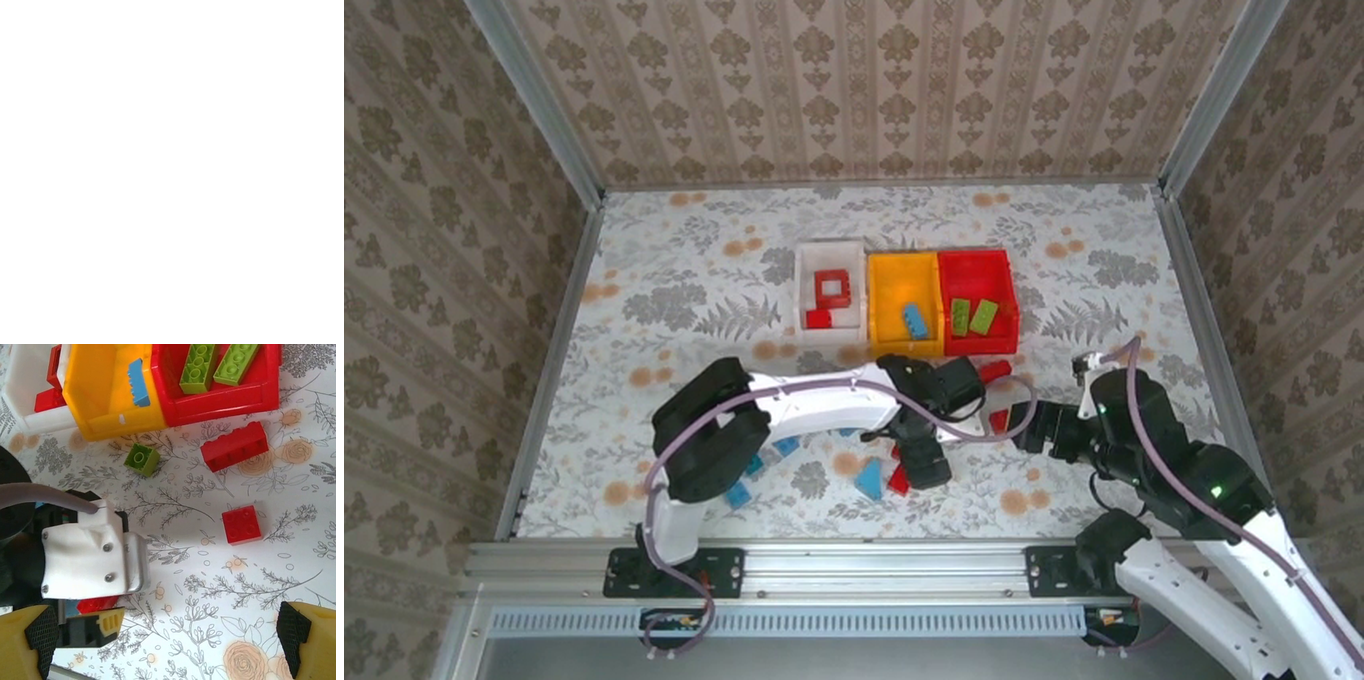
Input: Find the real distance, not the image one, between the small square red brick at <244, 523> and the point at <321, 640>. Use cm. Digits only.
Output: 19.6
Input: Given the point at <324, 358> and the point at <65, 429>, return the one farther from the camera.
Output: point at <65, 429>
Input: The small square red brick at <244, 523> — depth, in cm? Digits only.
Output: 26.2
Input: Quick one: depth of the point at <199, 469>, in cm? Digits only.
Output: 31.6
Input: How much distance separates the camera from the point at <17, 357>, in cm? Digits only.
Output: 40.3
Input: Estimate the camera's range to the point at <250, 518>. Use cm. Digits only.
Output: 26.1
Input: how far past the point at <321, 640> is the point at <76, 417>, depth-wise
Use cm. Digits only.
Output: 27.4
